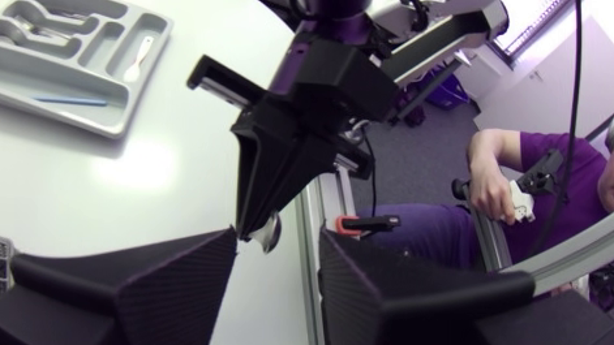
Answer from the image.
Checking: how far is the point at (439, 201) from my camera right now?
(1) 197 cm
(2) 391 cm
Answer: 1
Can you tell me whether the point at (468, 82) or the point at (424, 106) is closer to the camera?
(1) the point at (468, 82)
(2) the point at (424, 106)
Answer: 2
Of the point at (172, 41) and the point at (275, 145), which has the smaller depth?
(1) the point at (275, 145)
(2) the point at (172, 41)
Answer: 1
